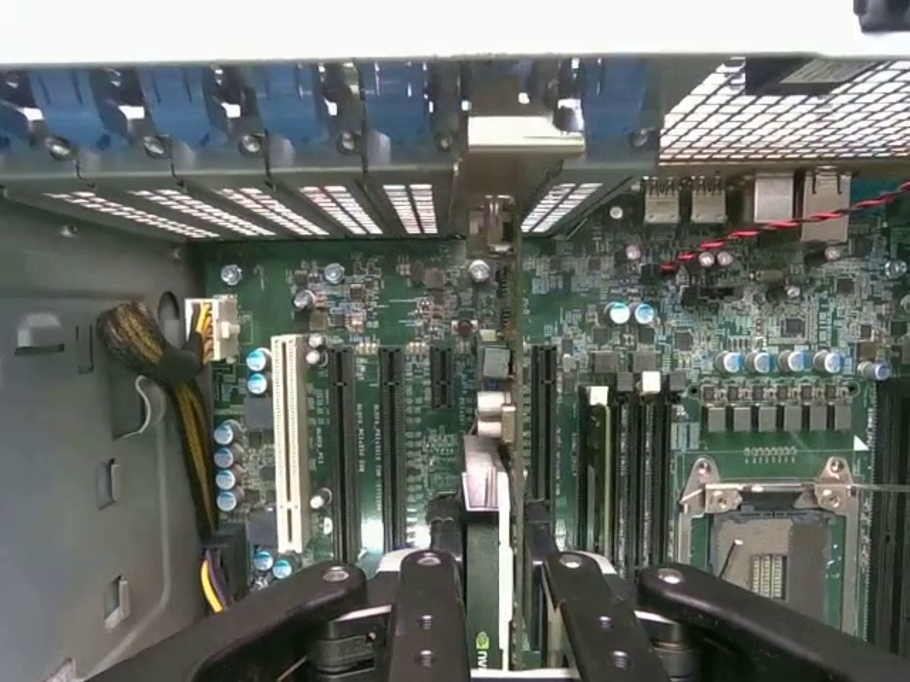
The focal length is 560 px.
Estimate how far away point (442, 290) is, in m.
0.227
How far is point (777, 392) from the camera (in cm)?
22.9
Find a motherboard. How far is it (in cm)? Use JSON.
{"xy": [690, 422], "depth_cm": 23.0}
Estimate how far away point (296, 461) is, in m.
0.219
